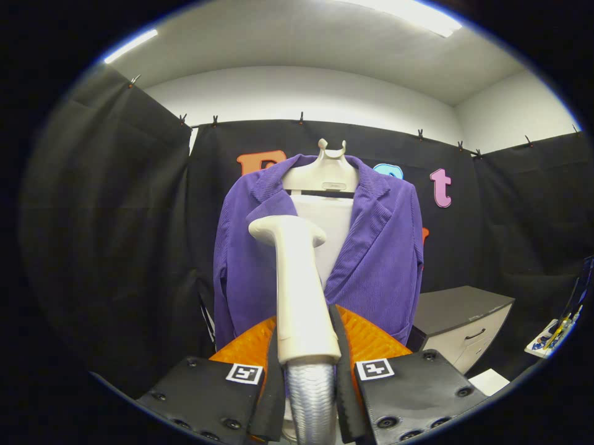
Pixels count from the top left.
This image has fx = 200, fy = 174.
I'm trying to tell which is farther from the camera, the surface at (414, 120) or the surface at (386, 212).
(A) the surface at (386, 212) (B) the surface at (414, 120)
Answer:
B
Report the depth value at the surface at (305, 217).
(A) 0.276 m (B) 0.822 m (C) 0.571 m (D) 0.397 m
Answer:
D
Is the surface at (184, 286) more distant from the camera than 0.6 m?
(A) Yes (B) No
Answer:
A
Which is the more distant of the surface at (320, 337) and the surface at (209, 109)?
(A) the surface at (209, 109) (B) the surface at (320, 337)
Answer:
A
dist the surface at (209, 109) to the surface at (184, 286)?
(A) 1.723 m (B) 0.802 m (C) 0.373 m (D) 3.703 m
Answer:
A
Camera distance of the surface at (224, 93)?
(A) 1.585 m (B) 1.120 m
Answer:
A
